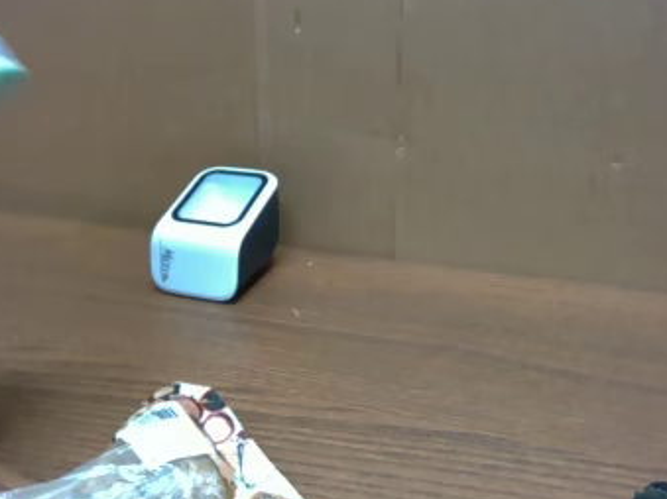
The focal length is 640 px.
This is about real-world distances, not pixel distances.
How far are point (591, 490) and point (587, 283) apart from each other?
284mm

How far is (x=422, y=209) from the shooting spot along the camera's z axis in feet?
2.080

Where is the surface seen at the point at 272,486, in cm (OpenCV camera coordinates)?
(-3.2, 12.6, 33.2)

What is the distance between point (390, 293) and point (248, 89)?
0.832ft

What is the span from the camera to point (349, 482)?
0.359 metres

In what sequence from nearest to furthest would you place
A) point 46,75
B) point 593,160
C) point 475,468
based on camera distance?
point 475,468 < point 593,160 < point 46,75

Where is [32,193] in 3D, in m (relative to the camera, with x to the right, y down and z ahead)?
(-0.388, -0.072, 0.820)

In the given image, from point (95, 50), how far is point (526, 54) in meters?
0.452

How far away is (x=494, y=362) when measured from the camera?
0.477 meters

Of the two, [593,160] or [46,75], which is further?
[46,75]

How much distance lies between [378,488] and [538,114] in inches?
14.37

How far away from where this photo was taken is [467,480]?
361mm

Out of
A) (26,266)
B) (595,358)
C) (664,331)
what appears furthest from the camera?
(26,266)

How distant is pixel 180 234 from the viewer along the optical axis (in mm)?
566

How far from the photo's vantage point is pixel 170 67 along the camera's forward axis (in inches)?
26.54

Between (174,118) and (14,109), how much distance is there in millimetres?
235

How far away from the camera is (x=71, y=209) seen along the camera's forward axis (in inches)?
31.56

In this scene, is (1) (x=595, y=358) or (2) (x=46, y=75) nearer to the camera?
(1) (x=595, y=358)

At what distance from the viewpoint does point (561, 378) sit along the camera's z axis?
45.7 centimetres

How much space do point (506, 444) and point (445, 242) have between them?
0.922 ft

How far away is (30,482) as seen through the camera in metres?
0.360

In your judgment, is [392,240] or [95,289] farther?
[392,240]

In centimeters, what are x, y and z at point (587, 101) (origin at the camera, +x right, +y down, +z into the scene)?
(21.6, -12.6, 55.0)
